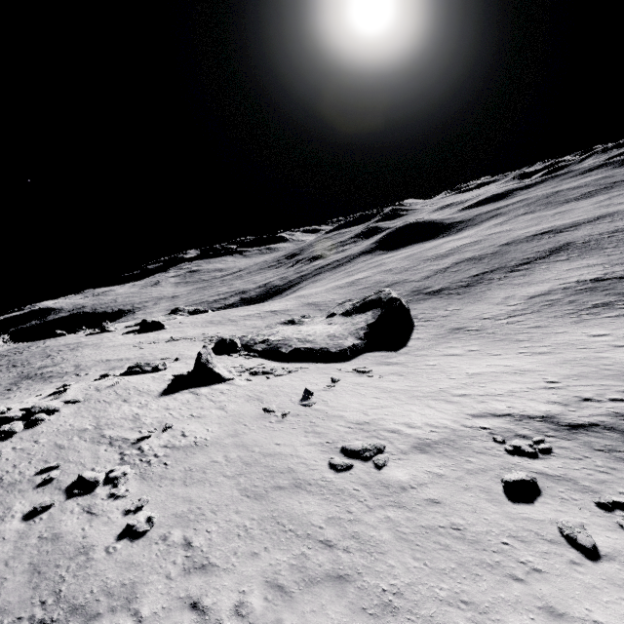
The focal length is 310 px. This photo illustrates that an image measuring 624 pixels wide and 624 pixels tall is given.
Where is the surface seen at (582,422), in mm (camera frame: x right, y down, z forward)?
(13780, 5636, 15891)

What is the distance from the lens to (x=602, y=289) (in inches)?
1455

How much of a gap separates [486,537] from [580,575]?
7.42 ft

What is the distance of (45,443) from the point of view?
16.1 meters

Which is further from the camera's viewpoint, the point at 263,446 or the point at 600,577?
the point at 263,446

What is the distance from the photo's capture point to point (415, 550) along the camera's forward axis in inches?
375

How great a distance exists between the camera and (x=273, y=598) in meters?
8.44

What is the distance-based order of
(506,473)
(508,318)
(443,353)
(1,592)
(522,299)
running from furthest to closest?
1. (522,299)
2. (508,318)
3. (443,353)
4. (506,473)
5. (1,592)

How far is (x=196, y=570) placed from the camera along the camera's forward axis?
30.8ft

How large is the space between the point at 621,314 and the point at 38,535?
44.0 meters

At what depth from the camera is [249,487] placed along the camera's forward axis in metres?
12.8

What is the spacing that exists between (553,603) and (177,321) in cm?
8227

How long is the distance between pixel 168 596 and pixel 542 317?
4029 cm

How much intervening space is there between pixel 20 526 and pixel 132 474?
12.0ft

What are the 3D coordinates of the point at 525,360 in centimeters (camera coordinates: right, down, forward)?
(1689, 383, 2473)

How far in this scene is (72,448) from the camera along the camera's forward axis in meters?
15.7

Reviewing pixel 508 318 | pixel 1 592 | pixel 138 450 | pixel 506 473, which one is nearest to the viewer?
pixel 1 592

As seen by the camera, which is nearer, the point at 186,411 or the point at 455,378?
the point at 186,411

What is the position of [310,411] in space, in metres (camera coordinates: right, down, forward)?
(-0.09, 6.21, 19.39)

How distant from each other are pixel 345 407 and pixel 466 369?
38.2 feet

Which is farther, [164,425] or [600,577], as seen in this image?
[164,425]

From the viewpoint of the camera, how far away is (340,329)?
138ft

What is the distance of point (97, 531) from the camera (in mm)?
10938
